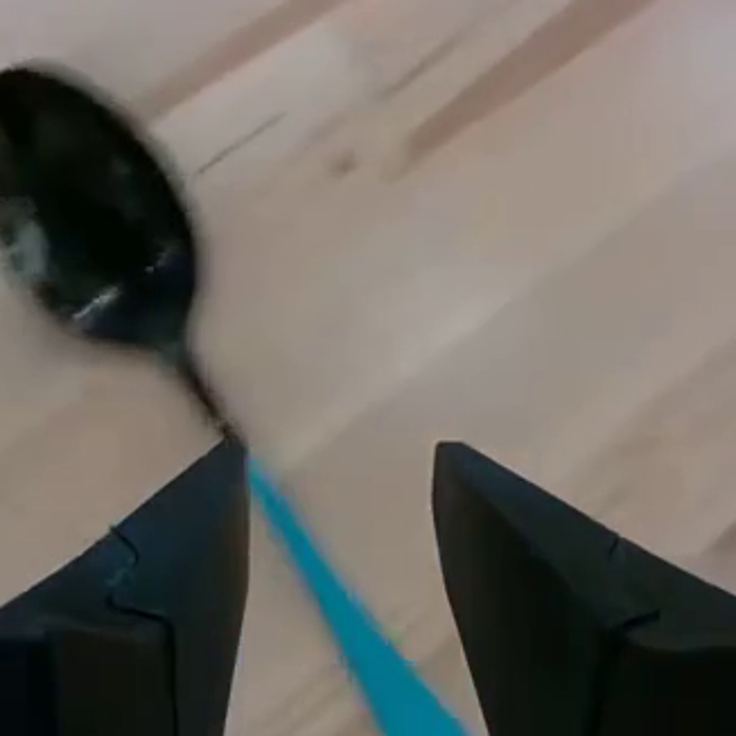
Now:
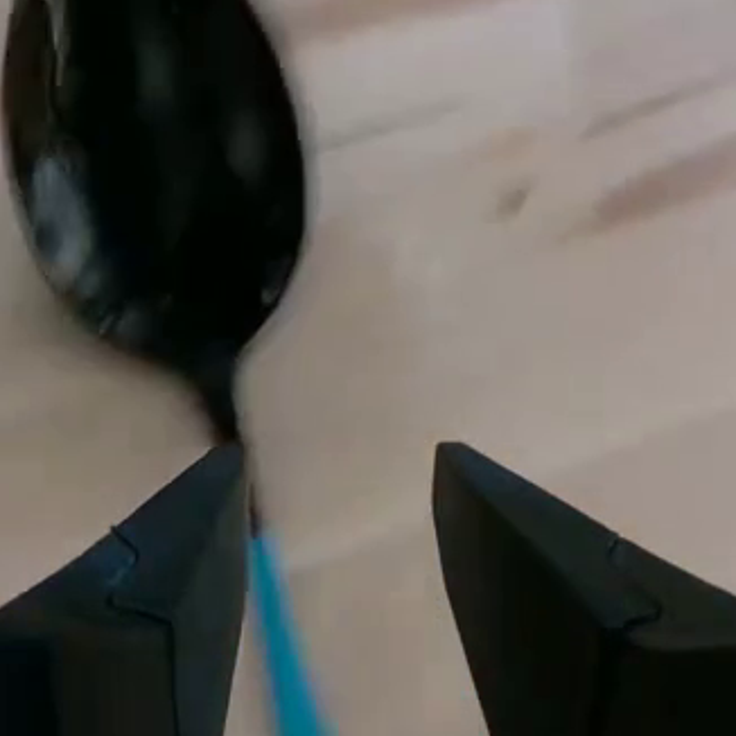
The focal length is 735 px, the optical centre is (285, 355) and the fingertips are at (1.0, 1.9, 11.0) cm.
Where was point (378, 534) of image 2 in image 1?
[342, 426]
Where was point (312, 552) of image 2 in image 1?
[294, 453]
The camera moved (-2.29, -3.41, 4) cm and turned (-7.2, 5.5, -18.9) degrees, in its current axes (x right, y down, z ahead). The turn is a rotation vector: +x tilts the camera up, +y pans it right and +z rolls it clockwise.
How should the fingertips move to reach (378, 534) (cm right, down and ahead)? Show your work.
Match in image 1: (342, 426)
Lens distortion: small
With the camera's turn undone = (342, 426) rotated by (7.2, -5.5, 18.9) degrees = (262, 338)
Disparity in y = 338 − 534 = -196 px
Pixels from centre = 338 − 355 = -17 px
Depth = (focal length × move down − pixels from centre × move ahead) ÷ disparity = (735 × (-3.41) − (-17) × 4) ÷ (-196) = (-2506.35 − (-68)) ÷ (-196) = -2438.35 ÷ (-196) = 12.4 cm
Right of the camera = (x − centre x) × depth ÷ focal length = (378 − 285) × 12.4 ÷ 735 = 1.6 cm
Down from the camera = (y − centre y) × depth ÷ focal length = (534 − 355) × 12.4 ÷ 735 = 3.0 cm
From the fingertips = (right, down, depth) − fingertips = (1.6, 3.0, 12.4) − (1.0, 1.9, 11.0) = (0.6, 1.1, 1.4) cm
Between the fingers? maybe
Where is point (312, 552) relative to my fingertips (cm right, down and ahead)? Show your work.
Match in image 1: (294, 453)
Lens distortion: small
With the camera's turn undone = (294, 453) rotated by (7.2, -5.5, 18.9) degrees = (208, 348)
Disparity in y = 348 − 552 = -204 px
Pixels from centre = 348 − 355 = -7 px
Depth = (focal length × move down − pixels from centre × move ahead) ÷ disparity = (735 × (-3.41) − (-7) × 4) ÷ (-204) = (-2506.35 − (-28)) ÷ (-204) = -2478.35 ÷ (-204) = 12.1 cm
Right of the camera = (x − centre x) × depth ÷ focal length = (312 − 285) × 12.1 ÷ 735 = 0.4 cm
Down from the camera = (y − centre y) × depth ÷ focal length = (552 − 355) × 12.1 ÷ 735 = 3.2 cm
From the fingertips = (right, down, depth) − fingertips = (0.4, 3.2, 12.1) − (1.0, 1.9, 11.0) = (-0.6, 1.3, 1.1) cm
Between the fingers? maybe
